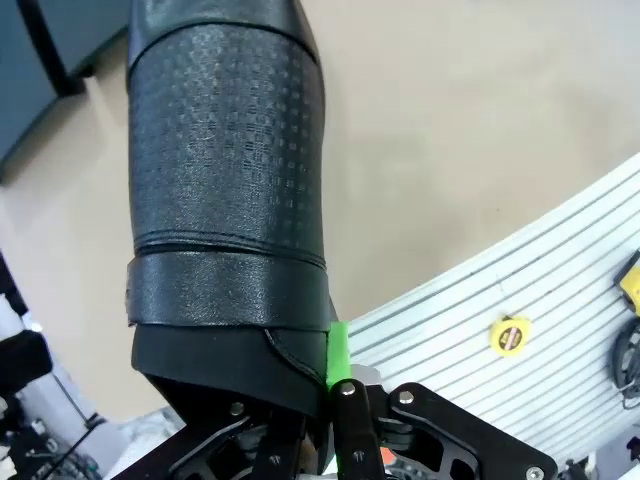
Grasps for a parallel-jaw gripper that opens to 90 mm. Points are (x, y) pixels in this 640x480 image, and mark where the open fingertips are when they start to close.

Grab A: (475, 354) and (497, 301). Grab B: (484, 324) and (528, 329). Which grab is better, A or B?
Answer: B

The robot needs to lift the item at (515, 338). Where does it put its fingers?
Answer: [[486, 350], [529, 311]]

